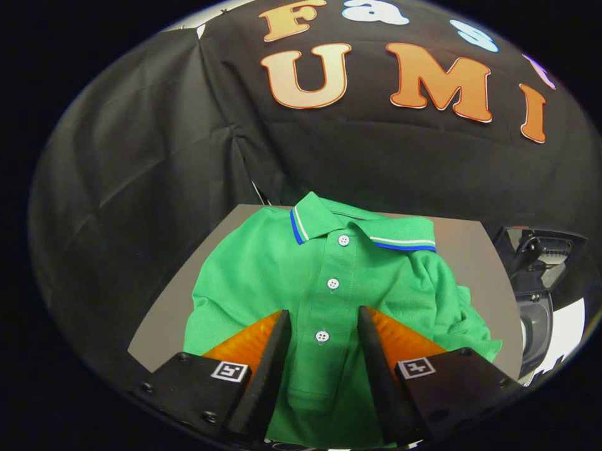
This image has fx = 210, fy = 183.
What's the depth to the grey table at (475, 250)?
206 mm
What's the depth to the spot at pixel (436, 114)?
507 mm
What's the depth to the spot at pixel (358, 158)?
782 mm
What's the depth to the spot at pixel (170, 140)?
620 mm
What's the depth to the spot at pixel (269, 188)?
1066 mm
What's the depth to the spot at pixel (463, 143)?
530 mm
